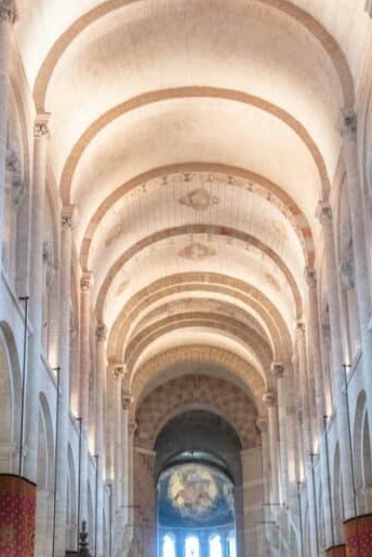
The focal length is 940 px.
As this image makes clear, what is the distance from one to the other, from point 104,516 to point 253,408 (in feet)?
54.1

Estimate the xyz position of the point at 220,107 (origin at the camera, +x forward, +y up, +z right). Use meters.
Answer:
(31.00, 5.47, 1.09)

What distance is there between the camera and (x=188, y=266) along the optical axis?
42.4 m

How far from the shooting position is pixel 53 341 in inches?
996

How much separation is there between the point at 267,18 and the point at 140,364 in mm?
25244

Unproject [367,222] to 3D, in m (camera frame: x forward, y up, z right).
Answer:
(23.45, 1.34, 4.44)

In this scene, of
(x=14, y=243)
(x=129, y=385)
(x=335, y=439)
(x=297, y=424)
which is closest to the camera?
(x=14, y=243)

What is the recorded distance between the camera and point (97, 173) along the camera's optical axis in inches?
1244

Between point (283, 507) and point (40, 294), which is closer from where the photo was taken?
point (40, 294)

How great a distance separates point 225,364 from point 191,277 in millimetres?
8663

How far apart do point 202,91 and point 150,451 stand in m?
25.3

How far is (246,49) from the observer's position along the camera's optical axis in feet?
92.3

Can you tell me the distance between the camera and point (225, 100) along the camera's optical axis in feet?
100

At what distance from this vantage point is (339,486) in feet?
89.2

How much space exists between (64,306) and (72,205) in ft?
11.6

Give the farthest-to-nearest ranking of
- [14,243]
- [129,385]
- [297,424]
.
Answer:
[129,385] > [297,424] > [14,243]

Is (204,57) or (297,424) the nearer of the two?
(204,57)

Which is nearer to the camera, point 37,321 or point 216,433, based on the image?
point 37,321

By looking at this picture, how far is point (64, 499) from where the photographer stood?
25497mm

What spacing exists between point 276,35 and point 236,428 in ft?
91.6

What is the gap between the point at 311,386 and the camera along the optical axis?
34.3m

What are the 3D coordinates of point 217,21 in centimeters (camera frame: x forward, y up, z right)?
(2717, 715, 88)

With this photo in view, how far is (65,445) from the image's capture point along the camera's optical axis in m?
25.7
